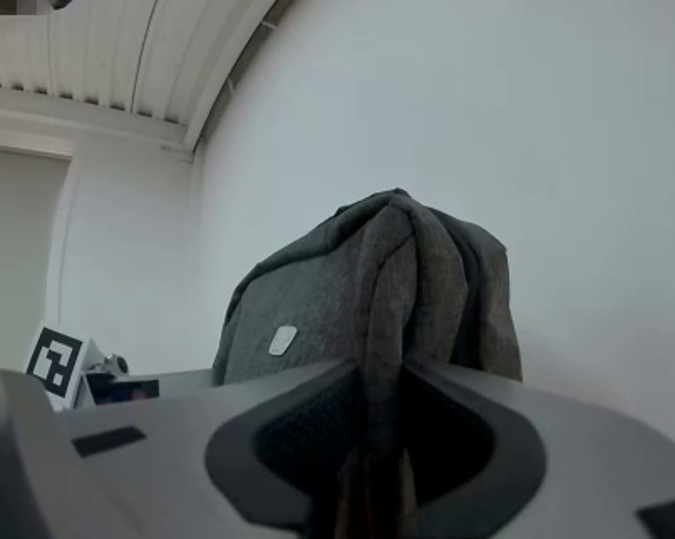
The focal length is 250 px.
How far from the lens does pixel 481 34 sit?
0.270 m

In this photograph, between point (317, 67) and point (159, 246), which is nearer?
point (317, 67)

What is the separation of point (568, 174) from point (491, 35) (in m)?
0.278

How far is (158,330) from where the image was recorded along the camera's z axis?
1.563 m

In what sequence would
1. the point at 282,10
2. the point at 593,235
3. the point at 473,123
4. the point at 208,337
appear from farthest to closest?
the point at 208,337 > the point at 282,10 > the point at 473,123 > the point at 593,235

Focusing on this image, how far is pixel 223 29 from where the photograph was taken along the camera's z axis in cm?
100.2

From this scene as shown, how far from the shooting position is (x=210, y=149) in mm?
1628

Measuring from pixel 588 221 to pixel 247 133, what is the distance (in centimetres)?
126.5

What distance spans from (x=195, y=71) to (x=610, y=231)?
2041 mm

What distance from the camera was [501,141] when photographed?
11.04 inches

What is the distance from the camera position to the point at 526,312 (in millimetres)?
273

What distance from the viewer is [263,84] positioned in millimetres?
971

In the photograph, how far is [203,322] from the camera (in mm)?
1548

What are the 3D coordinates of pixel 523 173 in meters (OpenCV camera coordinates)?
(0.245, -0.123, 0.263)

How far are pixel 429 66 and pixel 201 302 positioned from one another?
170.4 centimetres

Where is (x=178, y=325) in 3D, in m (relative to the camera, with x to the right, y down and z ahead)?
(-1.087, 0.403, 1.644)

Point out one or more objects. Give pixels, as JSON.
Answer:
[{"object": "backpack", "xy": [391, 287]}]

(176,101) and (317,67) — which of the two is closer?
(317,67)
